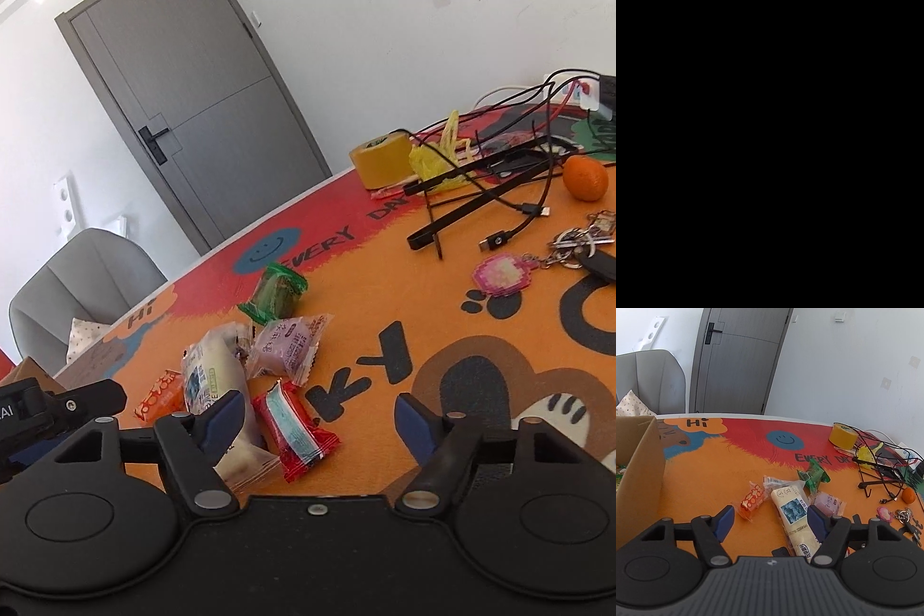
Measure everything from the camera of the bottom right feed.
The distance from the camera to the mandarin at pixel x=908, y=495 is 13.0 inches.
Comparing how far the cardboard box at pixel x=635, y=473 and the orange snack packet at pixel x=752, y=500 are from the camera, the nearer is the cardboard box.
Of the orange printed tablecloth at pixel x=707, y=478 and the long cream snack bar at pixel x=794, y=516, the camera is closer to the long cream snack bar.
The point at x=866, y=338 has a depth from the camera of 27.3 inches.
The distance between the lens and the point at x=727, y=345 is 56.3 inches.
By my estimate, the point at x=773, y=405 is 72.6 inches from the camera.
